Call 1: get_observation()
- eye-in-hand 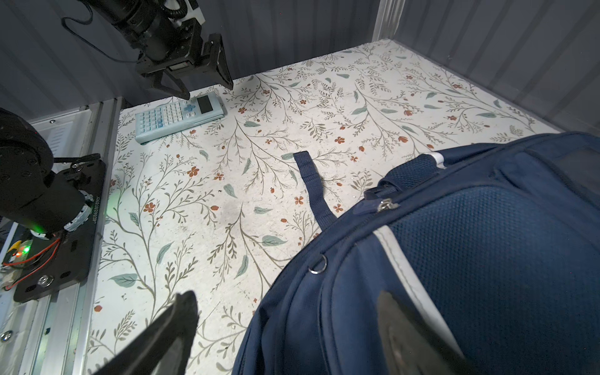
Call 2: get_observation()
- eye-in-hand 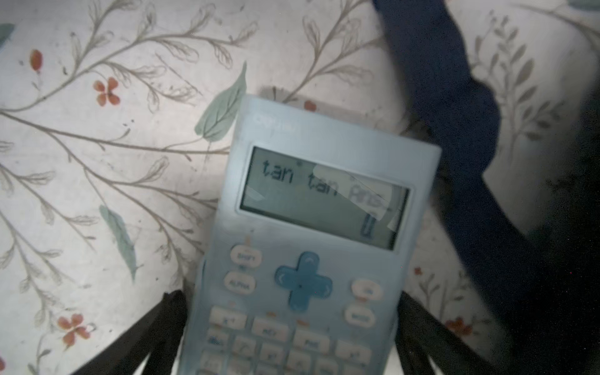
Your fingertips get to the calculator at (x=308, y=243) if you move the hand 0.8 centimeters right, 3.3 centimeters up and 0.1 centimeters back.
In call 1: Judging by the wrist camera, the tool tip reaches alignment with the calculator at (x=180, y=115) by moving up.
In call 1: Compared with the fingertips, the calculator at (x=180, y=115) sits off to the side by 20.4 centimeters left.
